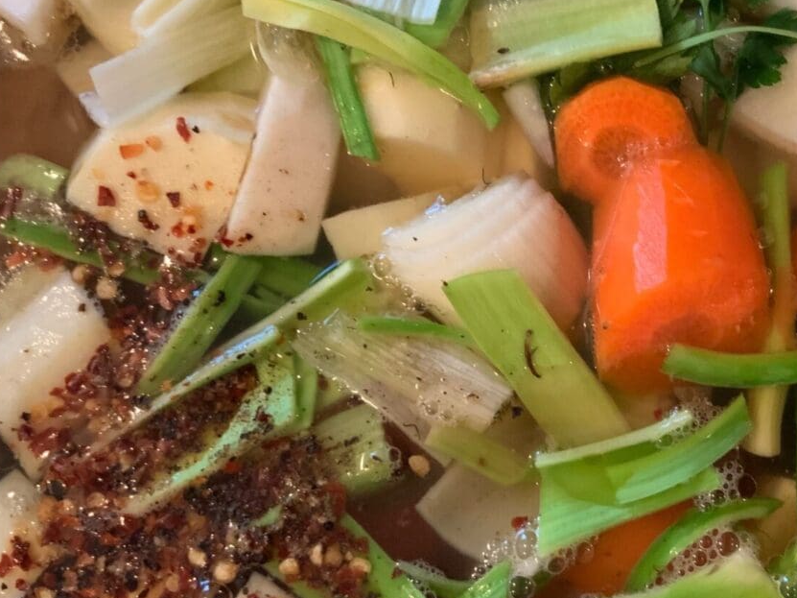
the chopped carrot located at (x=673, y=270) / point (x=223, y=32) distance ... 9.3 centimetres.
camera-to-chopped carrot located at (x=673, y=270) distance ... 24.4 centimetres.
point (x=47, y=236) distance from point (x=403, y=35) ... 7.5 centimetres.
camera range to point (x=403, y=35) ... 25.5 centimetres.
